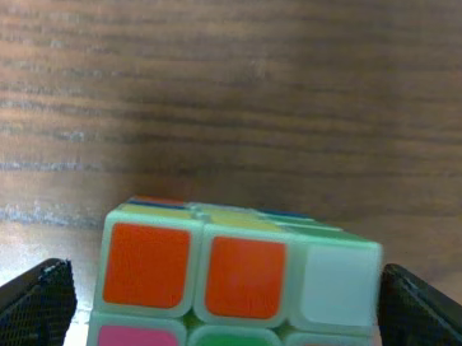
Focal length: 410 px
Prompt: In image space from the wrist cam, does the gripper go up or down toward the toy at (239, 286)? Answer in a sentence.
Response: In the camera picture, the vertical way to aim at the toy at (239, 286) is up.

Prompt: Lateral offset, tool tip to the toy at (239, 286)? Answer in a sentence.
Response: In the left-right direction, the toy at (239, 286) is displaced from the claw by 0.4 centimeters right.

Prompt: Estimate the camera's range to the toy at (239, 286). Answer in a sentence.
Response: Along the camera's viewing axis, the toy at (239, 286) is 7.9 centimeters out.

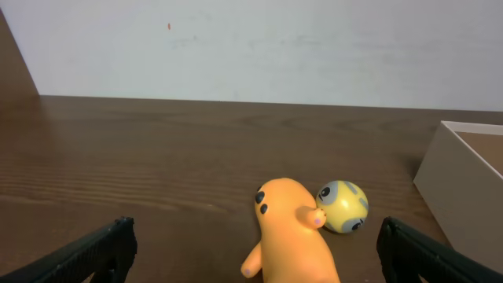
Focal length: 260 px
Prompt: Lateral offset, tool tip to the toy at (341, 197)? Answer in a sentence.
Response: In the left-right direction, the toy at (341, 197) is displaced from the claw by 9.8 centimeters right.

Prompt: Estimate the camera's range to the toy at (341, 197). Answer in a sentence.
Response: Along the camera's viewing axis, the toy at (341, 197) is 28.1 centimeters out.

